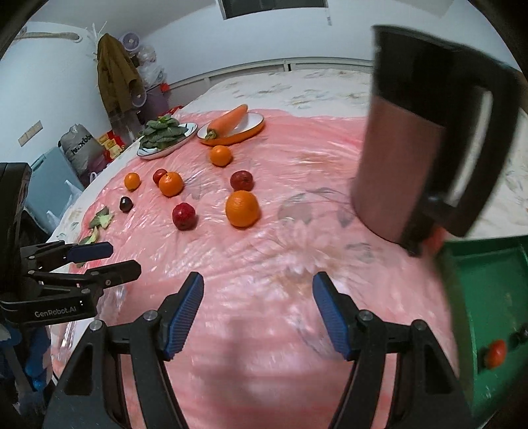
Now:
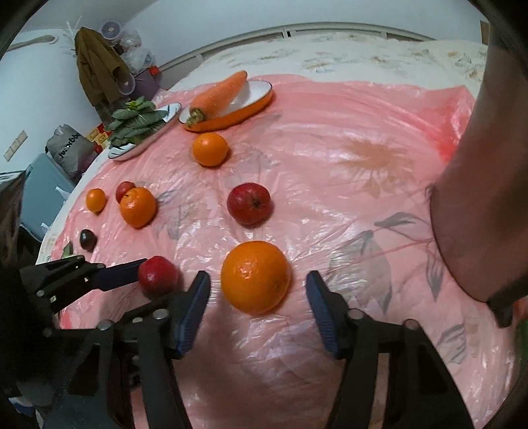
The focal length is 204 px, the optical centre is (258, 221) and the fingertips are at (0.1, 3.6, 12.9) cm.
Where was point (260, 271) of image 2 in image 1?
[245, 202]
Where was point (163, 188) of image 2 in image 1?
[188, 176]
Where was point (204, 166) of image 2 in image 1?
[215, 165]
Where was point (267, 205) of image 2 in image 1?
[251, 182]
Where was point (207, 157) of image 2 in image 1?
[219, 159]
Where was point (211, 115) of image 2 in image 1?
[221, 135]
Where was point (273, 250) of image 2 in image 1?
[252, 196]
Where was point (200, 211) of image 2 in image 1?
[213, 186]
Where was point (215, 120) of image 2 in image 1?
[224, 138]
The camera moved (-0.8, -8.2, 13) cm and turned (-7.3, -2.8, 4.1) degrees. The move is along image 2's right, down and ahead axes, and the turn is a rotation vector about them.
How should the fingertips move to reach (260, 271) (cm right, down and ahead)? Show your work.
In image 1: (245, 202)
Lens distortion: small
Without the rotation = (245, 202) rotated by (7.3, 2.8, -4.1) degrees = (253, 176)
Parallax in y = 176 - 271 = -95 px
Pixels from centre = 176 - 221 = -45 px
Depth = (focal length × move down - pixels from centre × move ahead) / parallax = (204 × (-8.2) - (-45) × 13) / (-95) = (-1672.8 - (-585)) / (-95) = -1087.8 / (-95) = 11.5 cm
Right of the camera = (x - centre x) × depth / focal length = (260 - 258) × 11.5 / 204 = 0.1 cm
Down from the camera = (y - centre y) × depth / focal length = (271 - 221) × 11.5 / 204 = 2.8 cm
From the fingertips = (right, down, depth) - fingertips = (0.1, 2.8, 11.5) - (0.1, 3.6, 12.9) = (0.0, -0.8, -1.4) cm
Is that point where the fingertips would close? maybe
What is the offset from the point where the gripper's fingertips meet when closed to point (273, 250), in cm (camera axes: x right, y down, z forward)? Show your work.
In image 1: (252, 196)
Lens distortion: small
Without the rotation = (252, 196) rotated by (7.3, 2.8, -4.1) degrees = (259, 169)
Parallax in y = 169 - 250 = -81 px
Pixels from centre = 169 - 221 = -52 px
Depth = (focal length × move down - pixels from centre × move ahead) / parallax = (204 × (-8.2) - (-52) × 13) / (-81) = (-1672.8 - (-676)) / (-81) = -996.8 / (-81) = 12.3 cm
Right of the camera = (x - centre x) × depth / focal length = (273 - 258) × 12.3 / 204 = 0.9 cm
Down from the camera = (y - centre y) × depth / focal length = (250 - 221) × 12.3 / 204 = 1.7 cm
From the fingertips = (right, down, depth) - fingertips = (0.9, 1.7, 12.3) - (0.1, 3.6, 12.9) = (0.8, -1.9, -0.6) cm
Is that point where the fingertips would close? no
